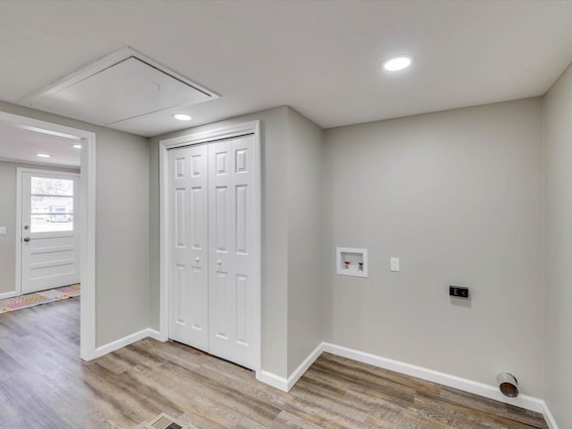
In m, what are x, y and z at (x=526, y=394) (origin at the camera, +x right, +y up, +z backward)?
(1.84, -1.37, -2.09)

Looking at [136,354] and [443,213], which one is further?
[136,354]

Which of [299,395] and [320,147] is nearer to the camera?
[299,395]

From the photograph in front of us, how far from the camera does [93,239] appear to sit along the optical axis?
9.26 feet

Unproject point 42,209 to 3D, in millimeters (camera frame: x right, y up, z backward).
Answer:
(-4567, 87, -5358)

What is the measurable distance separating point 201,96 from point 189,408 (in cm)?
236

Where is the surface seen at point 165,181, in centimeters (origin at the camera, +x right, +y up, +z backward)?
(-135, 37, -317)

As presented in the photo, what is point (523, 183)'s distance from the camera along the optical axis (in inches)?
83.1

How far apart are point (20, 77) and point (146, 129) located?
116 cm

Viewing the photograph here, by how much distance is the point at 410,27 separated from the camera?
1.33m

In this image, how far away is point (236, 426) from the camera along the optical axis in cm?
195

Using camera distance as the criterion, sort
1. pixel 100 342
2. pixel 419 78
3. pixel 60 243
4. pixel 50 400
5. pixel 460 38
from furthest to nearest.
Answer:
1. pixel 60 243
2. pixel 100 342
3. pixel 50 400
4. pixel 419 78
5. pixel 460 38

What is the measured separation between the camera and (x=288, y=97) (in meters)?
2.17

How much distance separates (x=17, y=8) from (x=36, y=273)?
562cm

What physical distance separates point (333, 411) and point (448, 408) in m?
0.87

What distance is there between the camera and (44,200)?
5.38 meters

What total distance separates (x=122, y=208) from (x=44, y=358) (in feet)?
5.42

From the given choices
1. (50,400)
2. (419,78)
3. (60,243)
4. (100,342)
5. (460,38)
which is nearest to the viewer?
(460,38)

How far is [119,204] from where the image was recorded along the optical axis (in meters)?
3.07

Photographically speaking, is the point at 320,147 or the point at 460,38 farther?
the point at 320,147

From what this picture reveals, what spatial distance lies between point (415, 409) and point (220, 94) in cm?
279

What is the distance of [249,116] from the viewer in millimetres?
2530

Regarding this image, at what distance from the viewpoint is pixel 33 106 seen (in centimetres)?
237
